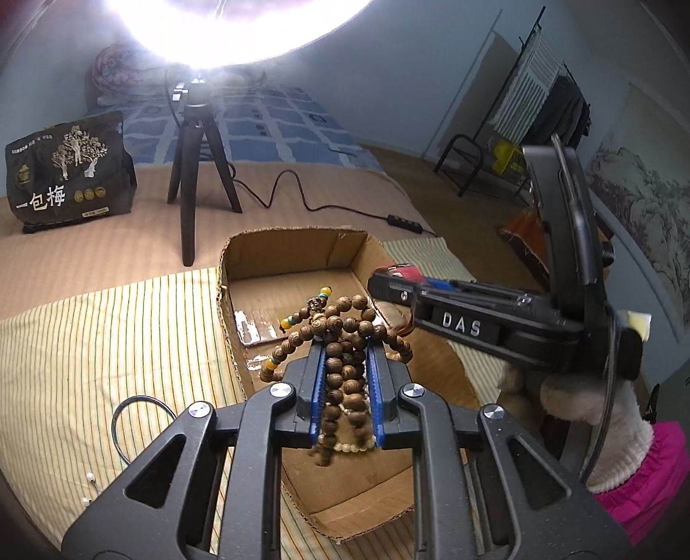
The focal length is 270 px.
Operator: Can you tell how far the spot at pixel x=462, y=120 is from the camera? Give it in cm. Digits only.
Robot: 175
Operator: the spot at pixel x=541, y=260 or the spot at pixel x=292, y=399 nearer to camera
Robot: spot at pixel x=292, y=399
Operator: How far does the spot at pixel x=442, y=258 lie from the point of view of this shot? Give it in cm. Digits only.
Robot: 43
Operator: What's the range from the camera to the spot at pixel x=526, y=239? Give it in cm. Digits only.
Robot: 131
